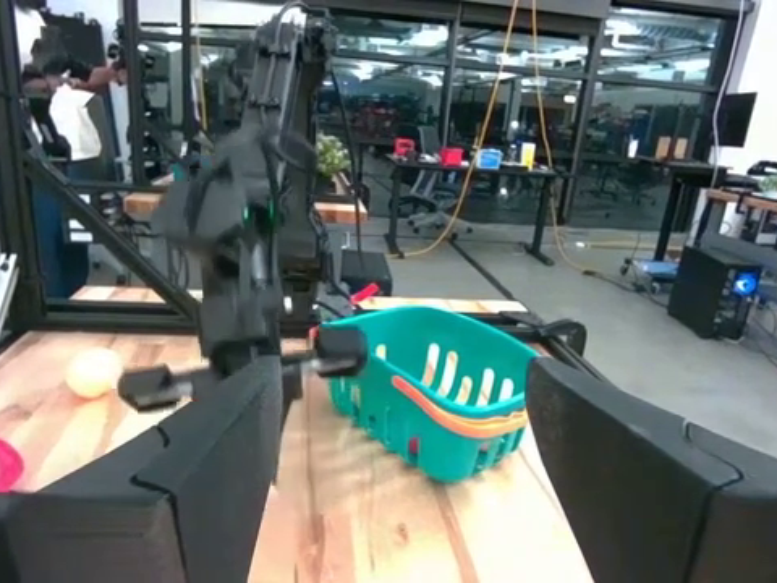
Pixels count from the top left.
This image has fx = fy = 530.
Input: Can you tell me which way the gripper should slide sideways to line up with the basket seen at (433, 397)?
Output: Right
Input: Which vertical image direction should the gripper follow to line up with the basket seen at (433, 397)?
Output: Down
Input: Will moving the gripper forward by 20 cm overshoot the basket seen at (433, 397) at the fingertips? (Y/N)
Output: N
